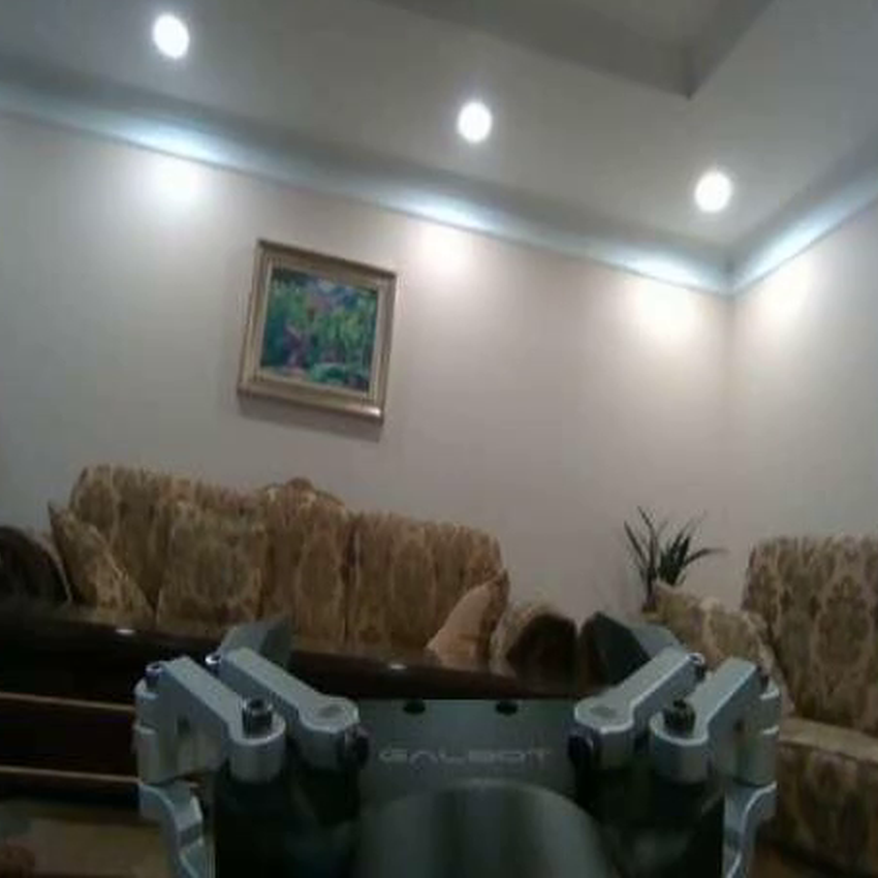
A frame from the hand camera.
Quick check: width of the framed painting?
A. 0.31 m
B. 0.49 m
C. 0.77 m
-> C
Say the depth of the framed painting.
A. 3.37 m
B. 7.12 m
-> A
